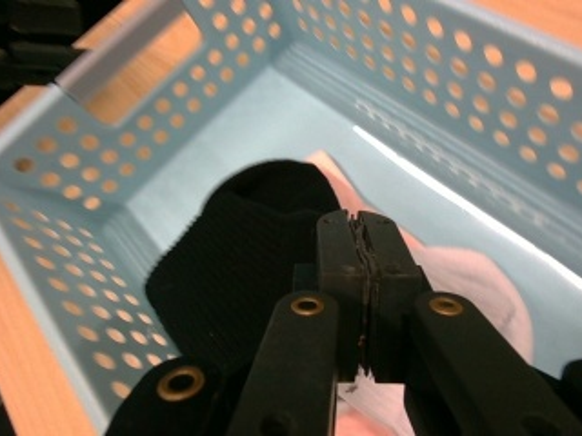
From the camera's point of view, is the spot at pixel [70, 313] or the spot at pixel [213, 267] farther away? Between the spot at pixel [213, 267] and the spot at pixel [70, 313], the one lying at greater depth is the spot at pixel [213, 267].
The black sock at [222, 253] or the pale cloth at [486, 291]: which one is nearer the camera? Weighing the black sock at [222, 253] against the pale cloth at [486, 291] for camera distance, the nearer is the pale cloth.
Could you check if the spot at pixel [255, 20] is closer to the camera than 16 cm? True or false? false
